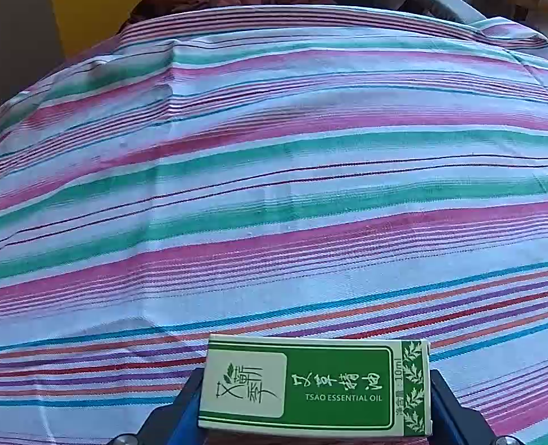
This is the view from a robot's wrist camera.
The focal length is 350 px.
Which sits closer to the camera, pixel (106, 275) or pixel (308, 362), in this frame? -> pixel (308, 362)
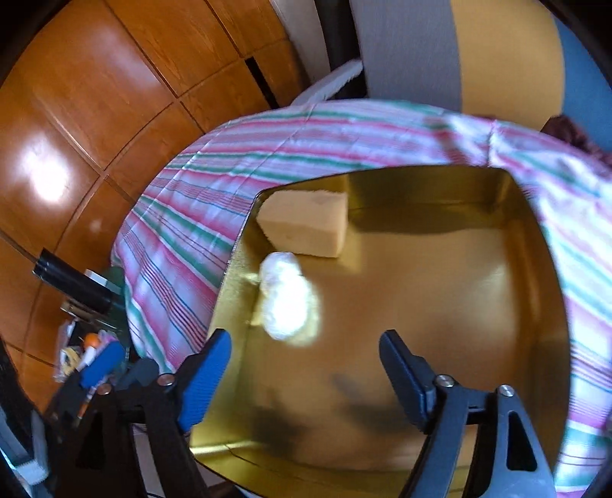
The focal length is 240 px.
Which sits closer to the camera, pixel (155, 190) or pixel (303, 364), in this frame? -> pixel (303, 364)
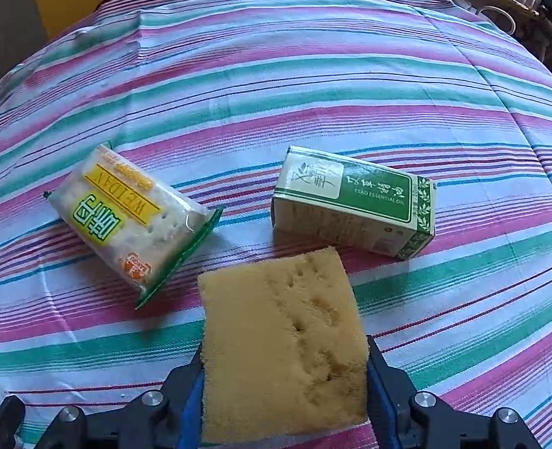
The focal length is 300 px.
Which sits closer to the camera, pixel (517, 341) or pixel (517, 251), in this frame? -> pixel (517, 341)
